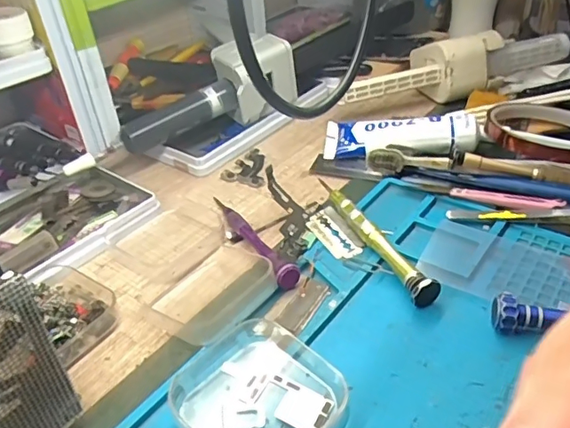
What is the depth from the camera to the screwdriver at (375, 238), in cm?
31.1
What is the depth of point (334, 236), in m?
0.317
